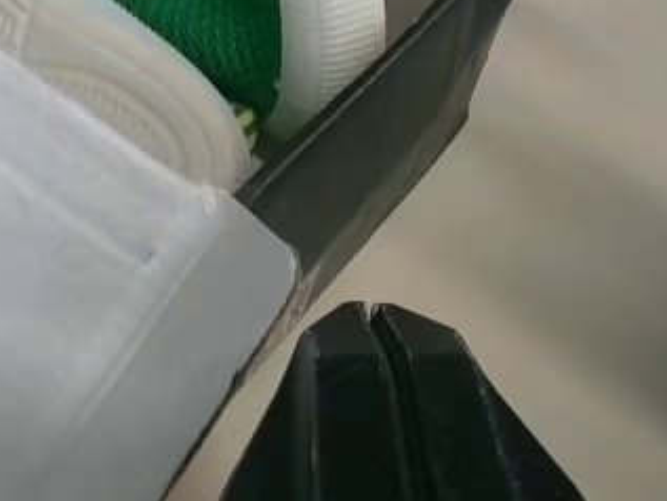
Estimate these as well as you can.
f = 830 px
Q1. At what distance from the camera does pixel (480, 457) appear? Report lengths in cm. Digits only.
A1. 6.6

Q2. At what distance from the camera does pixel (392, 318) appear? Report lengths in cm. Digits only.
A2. 8.1

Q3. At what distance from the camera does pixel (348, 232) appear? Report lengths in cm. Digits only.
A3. 17.5

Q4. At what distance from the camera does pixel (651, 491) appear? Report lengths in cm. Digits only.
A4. 19.2

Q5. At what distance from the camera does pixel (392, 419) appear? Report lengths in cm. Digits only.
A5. 6.9

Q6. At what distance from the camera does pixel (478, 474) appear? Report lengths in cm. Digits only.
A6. 6.5

